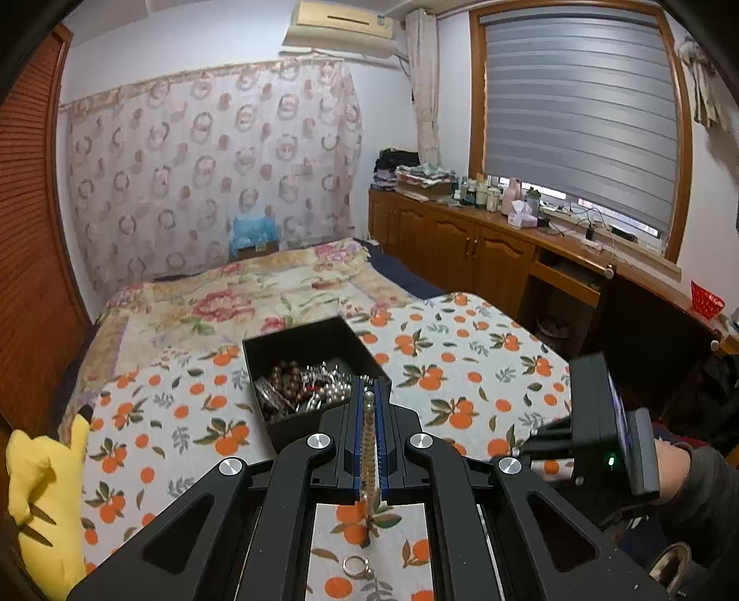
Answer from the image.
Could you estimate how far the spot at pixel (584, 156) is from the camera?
108.1 cm
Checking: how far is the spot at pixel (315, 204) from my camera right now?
206.0 cm
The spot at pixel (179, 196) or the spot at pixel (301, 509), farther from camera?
The spot at pixel (179, 196)
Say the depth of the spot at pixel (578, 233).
124.2 cm
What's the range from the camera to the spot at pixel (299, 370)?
34.0 cm
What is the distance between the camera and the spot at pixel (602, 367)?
13.9 cm
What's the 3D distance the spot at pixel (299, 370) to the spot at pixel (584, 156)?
179.7 cm
